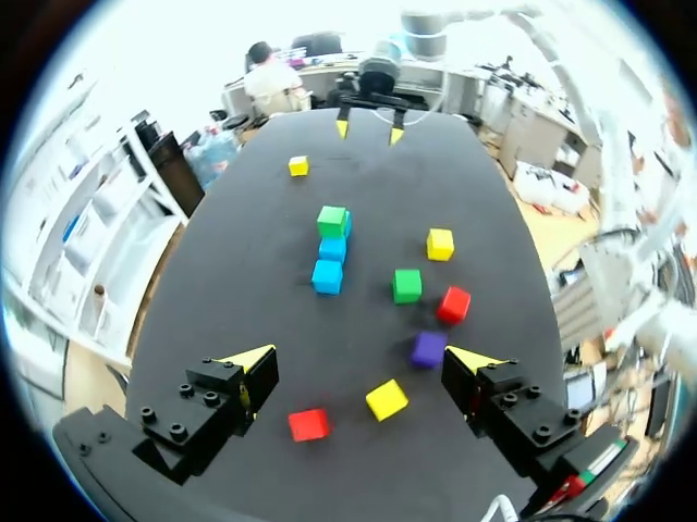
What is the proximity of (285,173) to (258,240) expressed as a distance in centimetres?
18.5

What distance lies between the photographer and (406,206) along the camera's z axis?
1.230 ft

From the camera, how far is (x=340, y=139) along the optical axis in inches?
20.29

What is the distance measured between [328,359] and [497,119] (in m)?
2.788

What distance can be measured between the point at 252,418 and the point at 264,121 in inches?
108.00

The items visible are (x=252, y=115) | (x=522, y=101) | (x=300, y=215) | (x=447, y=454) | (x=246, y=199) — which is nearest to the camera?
(x=447, y=454)

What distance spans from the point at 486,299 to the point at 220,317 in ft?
1.207

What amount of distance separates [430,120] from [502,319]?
2.077ft

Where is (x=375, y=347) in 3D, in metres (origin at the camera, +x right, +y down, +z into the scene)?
(0.018, 0.094, 0.252)

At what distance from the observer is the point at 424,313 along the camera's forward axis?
273 millimetres

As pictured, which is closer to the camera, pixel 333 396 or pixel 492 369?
pixel 492 369

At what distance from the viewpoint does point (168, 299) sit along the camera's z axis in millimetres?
286

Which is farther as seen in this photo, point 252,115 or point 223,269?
point 252,115

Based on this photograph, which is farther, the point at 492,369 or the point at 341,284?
the point at 341,284

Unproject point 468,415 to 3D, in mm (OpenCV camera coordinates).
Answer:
(44, 60, 69)

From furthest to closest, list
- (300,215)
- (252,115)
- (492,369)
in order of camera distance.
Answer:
(252,115), (300,215), (492,369)

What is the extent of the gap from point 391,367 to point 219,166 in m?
2.203

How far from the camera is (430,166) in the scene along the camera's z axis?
0.442 metres

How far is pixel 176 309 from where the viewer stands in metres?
0.277

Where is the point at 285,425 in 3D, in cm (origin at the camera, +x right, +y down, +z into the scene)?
(-8.2, 17.8, 20.1)

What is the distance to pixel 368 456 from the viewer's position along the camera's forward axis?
0.600 ft

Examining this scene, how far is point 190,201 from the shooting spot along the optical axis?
146.6 centimetres

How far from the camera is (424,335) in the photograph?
229 mm
